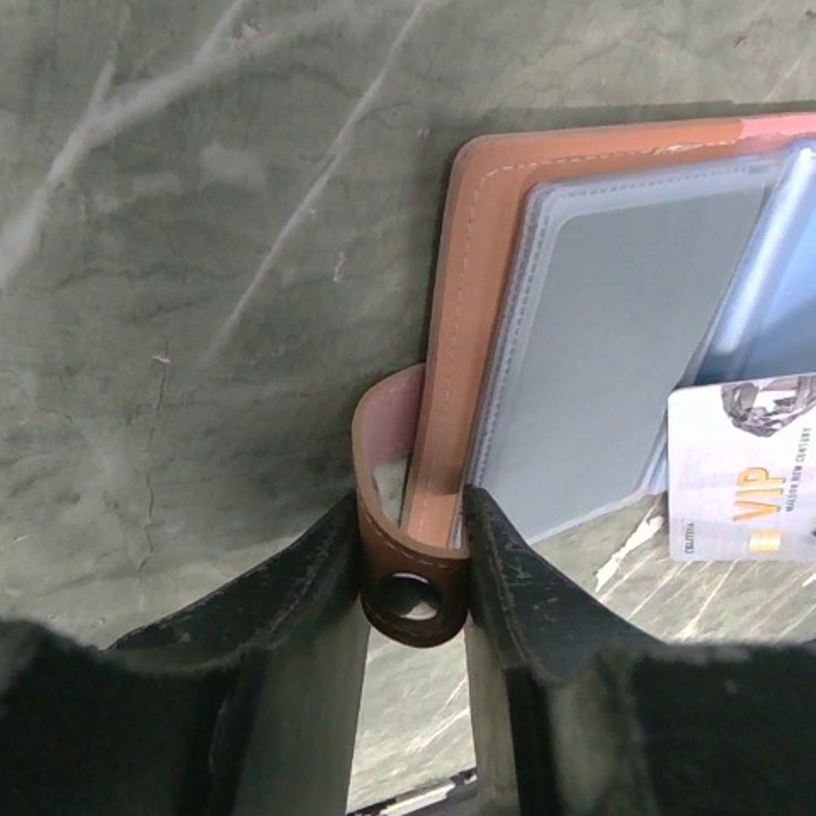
To line the leather at (509, 162) up vertically with the pale vip card at (784, 441) in the picture, must the leather at (509, 162) slide to the left?
no
Which side of the leather at (509, 162) needs a block so the pale vip card at (784, 441) can't slide sideways into it, right or left, from the camera's view?
right
If the pale vip card at (784, 441) is ranked as less distant from the camera than the leather at (509, 162), is that ranking correct or wrong?
wrong
If you ran a tape measure from the lens to each object, which of the leather at (509, 162) or the pale vip card at (784, 441) would give the larger reading?
the pale vip card
